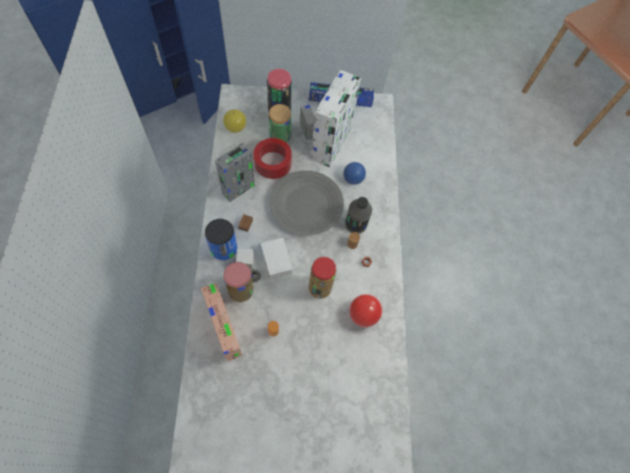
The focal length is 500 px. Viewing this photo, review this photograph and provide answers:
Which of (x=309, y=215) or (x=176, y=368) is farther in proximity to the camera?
(x=176, y=368)

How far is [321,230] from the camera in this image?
1.374 m

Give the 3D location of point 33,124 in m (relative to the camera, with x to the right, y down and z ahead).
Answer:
(-1.313, -0.522, 2.335)

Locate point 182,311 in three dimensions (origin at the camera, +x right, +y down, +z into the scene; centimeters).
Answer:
(-52.9, 30.1, 199.6)

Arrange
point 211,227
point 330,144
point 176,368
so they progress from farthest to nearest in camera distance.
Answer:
point 176,368, point 330,144, point 211,227

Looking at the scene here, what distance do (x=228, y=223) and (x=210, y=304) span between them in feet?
0.687

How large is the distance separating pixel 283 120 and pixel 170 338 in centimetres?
101.8

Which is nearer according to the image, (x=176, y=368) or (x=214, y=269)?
(x=214, y=269)

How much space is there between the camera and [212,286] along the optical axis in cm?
121.5

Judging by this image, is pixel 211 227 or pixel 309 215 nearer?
pixel 211 227

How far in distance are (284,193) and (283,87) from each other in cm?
30.3

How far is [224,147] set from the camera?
149.4 centimetres

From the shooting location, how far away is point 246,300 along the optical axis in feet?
4.218

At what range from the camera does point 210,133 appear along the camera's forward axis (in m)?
2.371

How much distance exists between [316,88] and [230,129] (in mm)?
304

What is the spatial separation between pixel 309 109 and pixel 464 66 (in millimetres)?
1518

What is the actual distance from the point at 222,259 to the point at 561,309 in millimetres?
1508

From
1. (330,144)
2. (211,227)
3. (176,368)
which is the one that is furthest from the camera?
(176,368)

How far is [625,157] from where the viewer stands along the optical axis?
2453 millimetres

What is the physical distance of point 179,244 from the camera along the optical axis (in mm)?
2119

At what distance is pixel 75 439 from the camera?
4.478 ft

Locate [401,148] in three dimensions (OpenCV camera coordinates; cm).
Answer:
(41.3, -42.3, 239.8)

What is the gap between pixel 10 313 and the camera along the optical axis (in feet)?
3.344
